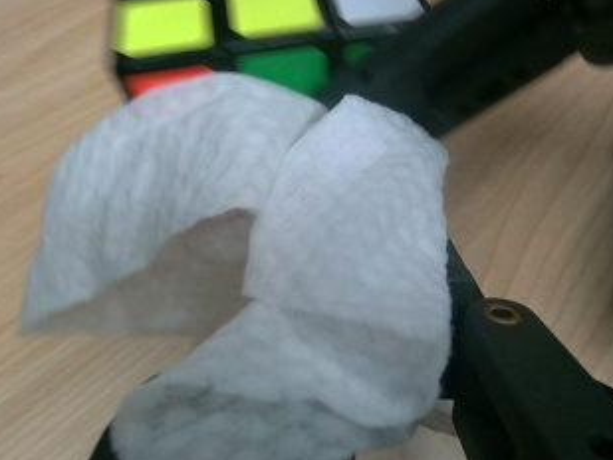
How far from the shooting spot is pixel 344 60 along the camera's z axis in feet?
0.404

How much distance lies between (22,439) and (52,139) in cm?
11.8

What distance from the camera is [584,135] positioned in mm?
183

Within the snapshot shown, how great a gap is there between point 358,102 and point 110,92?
0.566 feet

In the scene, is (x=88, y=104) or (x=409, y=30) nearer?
(x=409, y=30)

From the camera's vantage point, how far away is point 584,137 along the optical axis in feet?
0.598

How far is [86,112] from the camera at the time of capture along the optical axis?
0.198m

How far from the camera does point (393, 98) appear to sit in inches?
2.79

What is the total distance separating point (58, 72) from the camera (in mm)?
212

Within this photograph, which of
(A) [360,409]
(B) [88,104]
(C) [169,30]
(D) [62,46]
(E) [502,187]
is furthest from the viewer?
(D) [62,46]

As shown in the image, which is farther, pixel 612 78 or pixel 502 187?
pixel 612 78

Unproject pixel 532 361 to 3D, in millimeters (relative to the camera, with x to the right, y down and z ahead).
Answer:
(33, 19, 59)

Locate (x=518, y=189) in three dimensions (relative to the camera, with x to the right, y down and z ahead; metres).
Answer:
(0.087, -0.017, 0.169)

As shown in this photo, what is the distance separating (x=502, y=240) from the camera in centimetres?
15.7

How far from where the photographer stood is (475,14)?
0.202 ft

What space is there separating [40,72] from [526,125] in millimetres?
227

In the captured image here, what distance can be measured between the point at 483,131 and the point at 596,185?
5.2 centimetres

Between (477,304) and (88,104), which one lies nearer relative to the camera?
(477,304)

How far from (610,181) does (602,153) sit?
0.050ft

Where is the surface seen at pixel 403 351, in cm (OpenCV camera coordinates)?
(1.3, 1.6, 5.5)

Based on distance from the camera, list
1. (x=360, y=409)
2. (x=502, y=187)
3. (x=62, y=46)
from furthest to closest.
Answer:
(x=62, y=46), (x=502, y=187), (x=360, y=409)

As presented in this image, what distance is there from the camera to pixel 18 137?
19.1cm

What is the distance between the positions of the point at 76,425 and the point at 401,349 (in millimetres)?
117
